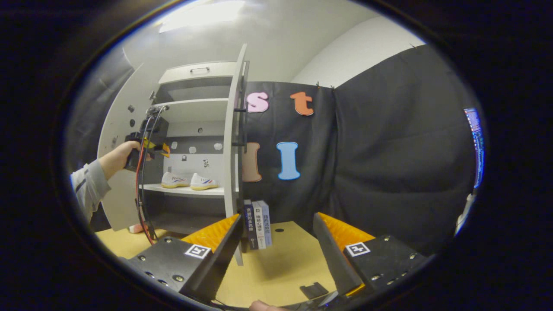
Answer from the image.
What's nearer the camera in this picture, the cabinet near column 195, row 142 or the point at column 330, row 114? cabinet near column 195, row 142
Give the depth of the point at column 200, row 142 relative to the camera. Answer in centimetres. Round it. 74
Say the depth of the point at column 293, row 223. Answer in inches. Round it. 38
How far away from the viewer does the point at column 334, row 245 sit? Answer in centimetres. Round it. 8
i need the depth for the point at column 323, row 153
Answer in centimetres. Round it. 107
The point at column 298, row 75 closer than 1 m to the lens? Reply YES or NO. NO
